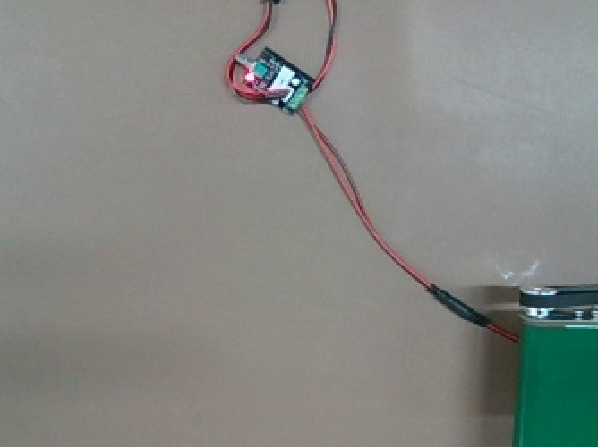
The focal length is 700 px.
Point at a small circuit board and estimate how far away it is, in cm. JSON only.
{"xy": [280, 79], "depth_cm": 56.4}
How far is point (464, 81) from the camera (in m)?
0.579
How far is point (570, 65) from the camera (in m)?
0.580
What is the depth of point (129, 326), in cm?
59.7
